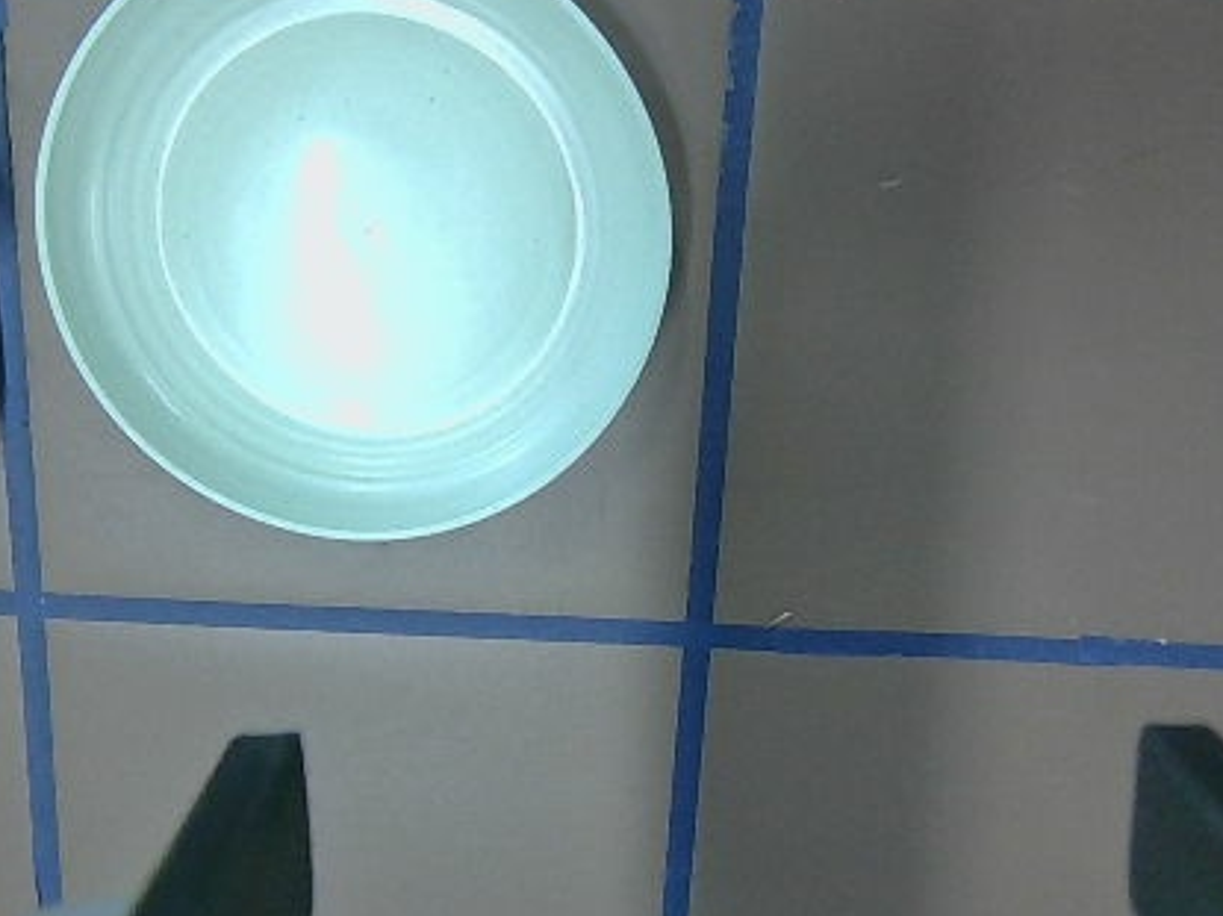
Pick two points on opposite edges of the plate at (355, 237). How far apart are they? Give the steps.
Real size: about 19.6 cm
Edges: (36, 220), (667, 220)
Apparent size = 667 - 36 = 631 px
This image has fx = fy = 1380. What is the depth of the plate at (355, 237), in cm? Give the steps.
Depth = focal length * real size / apparent size = 1380 * 19.6 / 631 = 42.9 cm
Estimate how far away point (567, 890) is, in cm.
52.2
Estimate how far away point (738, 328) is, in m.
0.462
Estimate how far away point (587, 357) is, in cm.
44.9
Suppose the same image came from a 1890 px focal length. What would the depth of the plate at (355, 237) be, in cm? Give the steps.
Depth = focal length * real size / apparent size = 1890 * 19.6 / 631 = 58.7 cm
